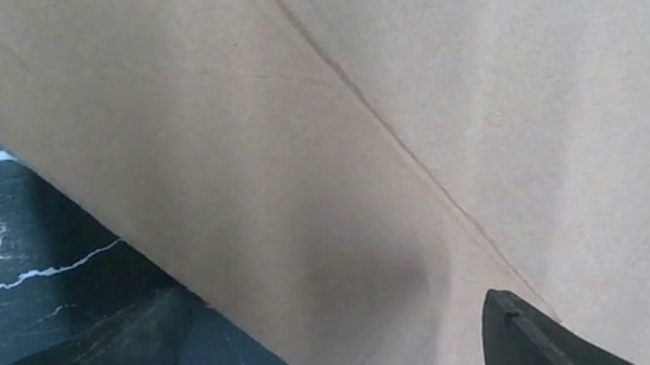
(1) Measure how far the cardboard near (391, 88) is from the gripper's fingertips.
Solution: approx 53 mm
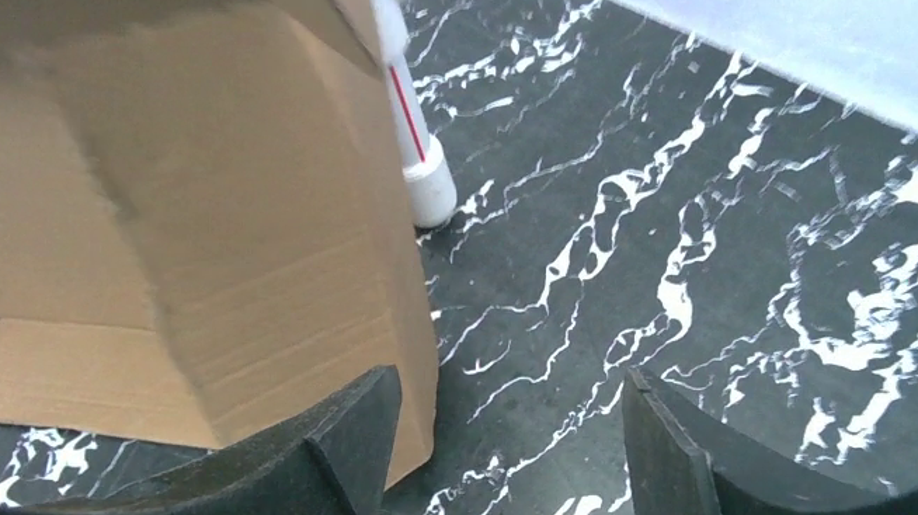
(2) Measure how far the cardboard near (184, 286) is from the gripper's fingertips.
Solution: approx 92 mm
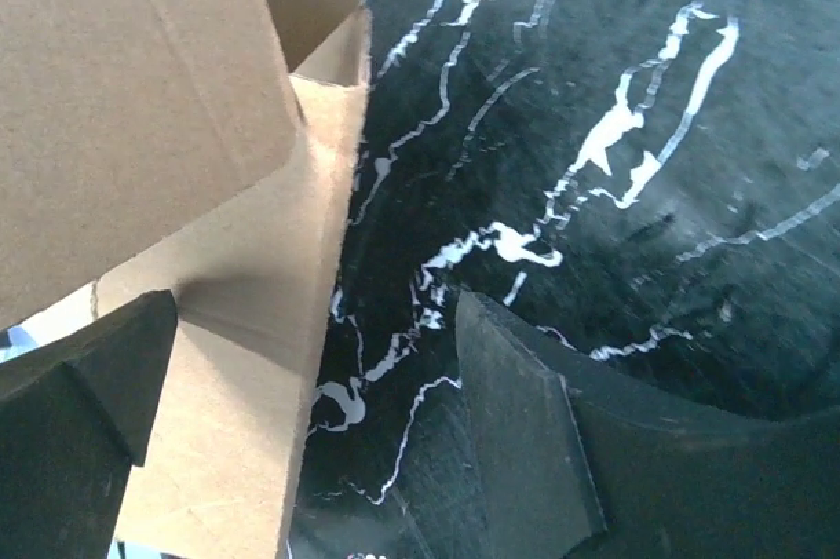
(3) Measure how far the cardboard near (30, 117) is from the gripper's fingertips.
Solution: approx 82 mm
